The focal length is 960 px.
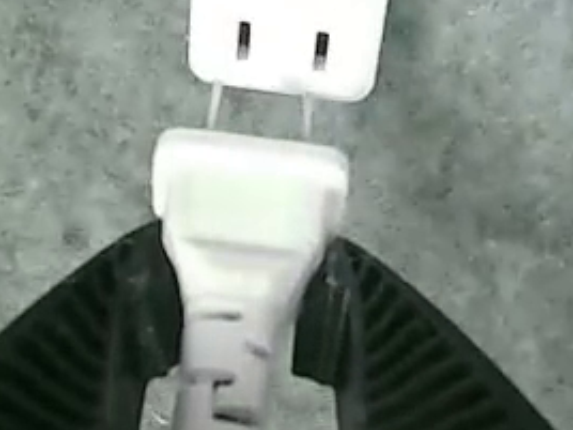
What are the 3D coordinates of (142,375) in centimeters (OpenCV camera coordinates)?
(-1.7, 1.9, 11.7)

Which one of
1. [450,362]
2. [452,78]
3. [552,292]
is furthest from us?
[552,292]

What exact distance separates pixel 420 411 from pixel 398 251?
0.10m

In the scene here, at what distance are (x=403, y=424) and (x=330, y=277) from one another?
0.03 m

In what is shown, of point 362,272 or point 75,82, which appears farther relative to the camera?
point 75,82

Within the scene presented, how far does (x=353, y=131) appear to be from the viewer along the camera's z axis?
17.8cm

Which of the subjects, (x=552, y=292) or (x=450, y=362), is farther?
(x=552, y=292)

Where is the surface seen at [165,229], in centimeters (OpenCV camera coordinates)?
(-1.5, 0.2, 12.3)

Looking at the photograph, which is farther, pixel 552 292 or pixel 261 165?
pixel 552 292

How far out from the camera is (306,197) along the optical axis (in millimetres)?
124

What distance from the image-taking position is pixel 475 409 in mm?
99

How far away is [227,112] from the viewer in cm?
17.9

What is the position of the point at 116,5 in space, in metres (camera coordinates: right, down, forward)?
(-0.030, -0.037, 0.168)

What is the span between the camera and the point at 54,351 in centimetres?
10.4

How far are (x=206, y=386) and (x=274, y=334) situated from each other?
0.01m

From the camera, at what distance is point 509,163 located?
178 millimetres

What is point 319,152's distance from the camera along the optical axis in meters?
0.12

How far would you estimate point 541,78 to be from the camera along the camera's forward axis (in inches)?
6.54

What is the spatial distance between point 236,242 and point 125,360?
0.02 m

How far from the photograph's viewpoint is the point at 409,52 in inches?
6.58

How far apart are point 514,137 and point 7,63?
95 millimetres

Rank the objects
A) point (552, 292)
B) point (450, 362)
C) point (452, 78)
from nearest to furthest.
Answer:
point (450, 362), point (452, 78), point (552, 292)

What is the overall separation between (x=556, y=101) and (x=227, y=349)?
3.18 inches
